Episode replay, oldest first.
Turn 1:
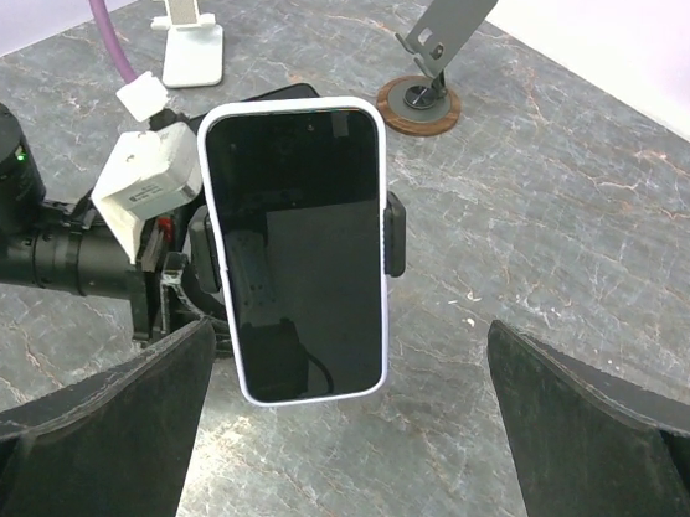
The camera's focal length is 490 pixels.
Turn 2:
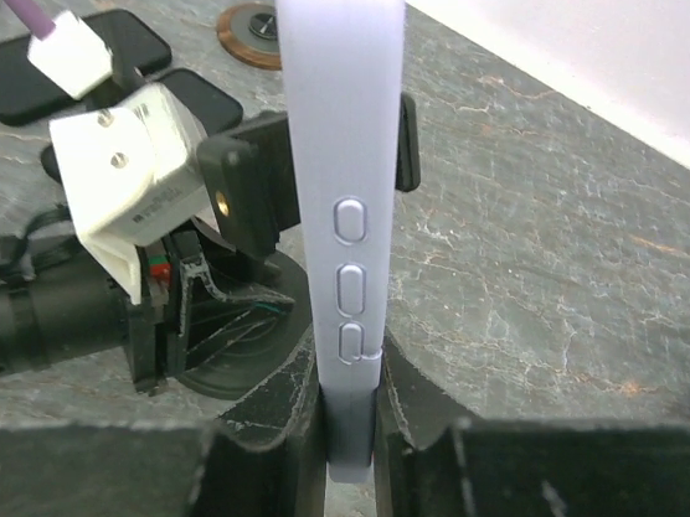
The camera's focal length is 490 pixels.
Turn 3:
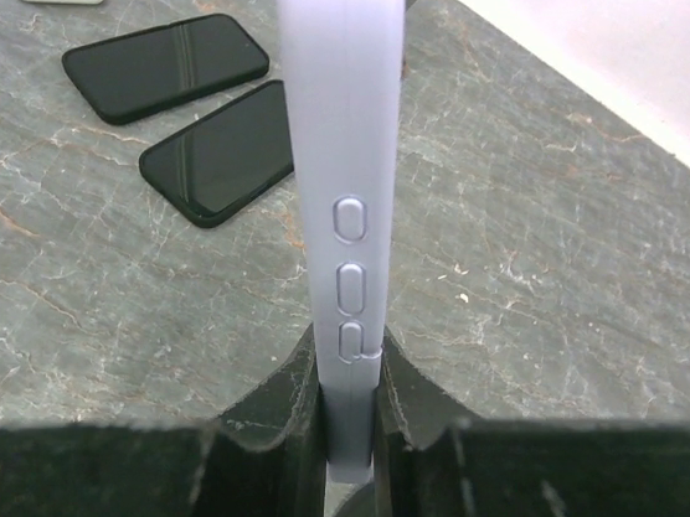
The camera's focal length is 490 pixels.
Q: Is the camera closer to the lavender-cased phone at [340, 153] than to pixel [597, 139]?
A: yes
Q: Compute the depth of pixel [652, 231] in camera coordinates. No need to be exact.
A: 0.48 m
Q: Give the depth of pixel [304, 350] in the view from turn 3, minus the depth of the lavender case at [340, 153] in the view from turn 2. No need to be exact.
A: 0.05 m
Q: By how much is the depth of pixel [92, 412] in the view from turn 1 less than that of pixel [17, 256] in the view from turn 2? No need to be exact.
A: 0.12 m
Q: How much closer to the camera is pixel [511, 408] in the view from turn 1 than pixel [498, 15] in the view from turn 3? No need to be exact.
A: 0.46 m
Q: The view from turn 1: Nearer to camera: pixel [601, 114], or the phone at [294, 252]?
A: the phone at [294, 252]
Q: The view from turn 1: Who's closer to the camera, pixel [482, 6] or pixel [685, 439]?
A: pixel [685, 439]
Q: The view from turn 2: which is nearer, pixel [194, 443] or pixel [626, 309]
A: pixel [194, 443]
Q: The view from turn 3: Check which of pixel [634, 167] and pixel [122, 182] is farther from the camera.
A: pixel [634, 167]
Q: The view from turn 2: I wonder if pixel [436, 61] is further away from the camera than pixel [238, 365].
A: yes
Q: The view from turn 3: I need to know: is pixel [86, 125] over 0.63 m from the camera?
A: no
